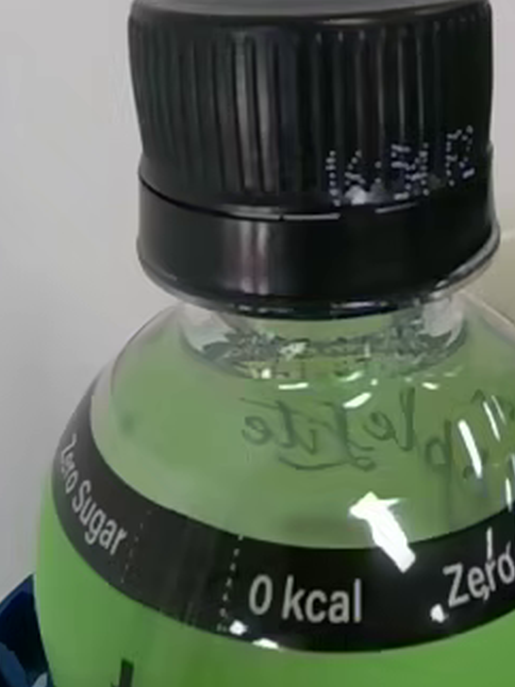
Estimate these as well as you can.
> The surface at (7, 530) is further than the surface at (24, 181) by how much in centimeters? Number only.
7.1
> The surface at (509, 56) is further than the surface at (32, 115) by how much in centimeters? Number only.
12.6
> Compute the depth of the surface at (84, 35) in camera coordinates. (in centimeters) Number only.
27.9
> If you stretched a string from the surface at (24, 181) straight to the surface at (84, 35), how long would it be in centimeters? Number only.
5.4
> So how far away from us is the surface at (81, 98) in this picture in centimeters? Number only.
28.9
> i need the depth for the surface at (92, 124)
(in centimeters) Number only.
29.5
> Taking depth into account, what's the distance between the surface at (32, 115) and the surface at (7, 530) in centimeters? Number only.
17.4
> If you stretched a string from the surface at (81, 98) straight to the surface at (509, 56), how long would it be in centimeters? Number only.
23.3
